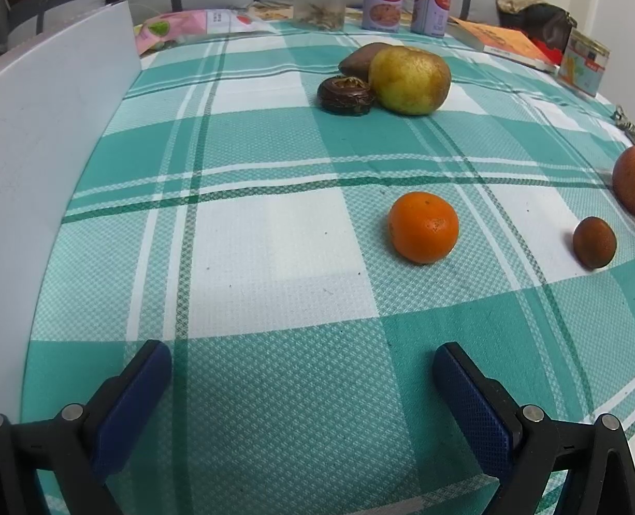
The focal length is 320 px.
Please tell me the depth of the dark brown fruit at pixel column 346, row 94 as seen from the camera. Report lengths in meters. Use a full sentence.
In this image, the depth of the dark brown fruit at pixel column 346, row 94 is roughly 0.210 meters.
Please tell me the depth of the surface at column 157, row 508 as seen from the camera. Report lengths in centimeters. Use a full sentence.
Seen from the camera, the surface at column 157, row 508 lies at a depth of 7.4 centimeters.
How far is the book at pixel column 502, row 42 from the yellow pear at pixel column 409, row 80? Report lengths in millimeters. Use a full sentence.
The vector from the book at pixel column 502, row 42 to the yellow pear at pixel column 409, row 80 has a length of 470 millimeters.
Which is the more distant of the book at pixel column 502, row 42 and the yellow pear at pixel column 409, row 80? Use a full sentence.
Of the pair the book at pixel column 502, row 42 and the yellow pear at pixel column 409, row 80, the one farther out is the book.
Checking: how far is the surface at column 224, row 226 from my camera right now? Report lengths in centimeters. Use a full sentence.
The estimated depth of the surface at column 224, row 226 from the camera is 15.0 centimeters.
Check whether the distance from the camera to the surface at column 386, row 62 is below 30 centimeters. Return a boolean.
True
